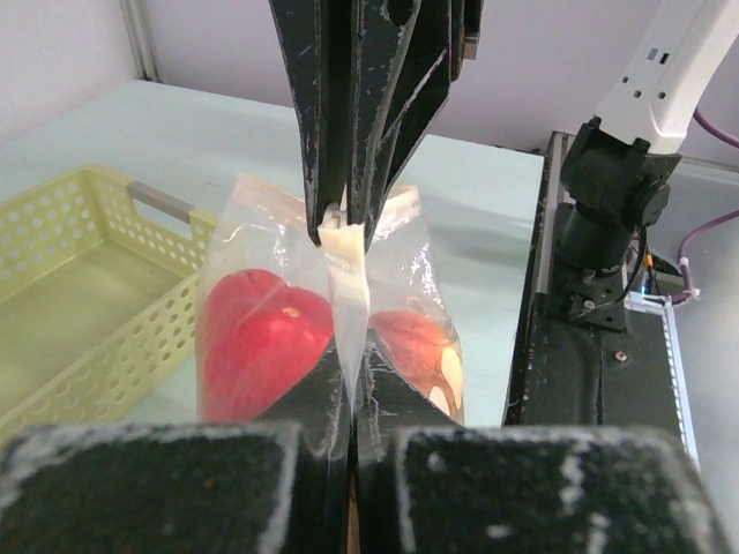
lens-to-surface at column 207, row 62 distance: 87.6 centimeters
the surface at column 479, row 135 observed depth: 81.3 centimeters
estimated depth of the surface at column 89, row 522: 3.0 centimeters
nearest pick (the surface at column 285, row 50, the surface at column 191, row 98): the surface at column 285, row 50
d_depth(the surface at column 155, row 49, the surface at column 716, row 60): 51.8 centimeters
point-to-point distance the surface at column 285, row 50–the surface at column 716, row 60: 37.0 centimeters
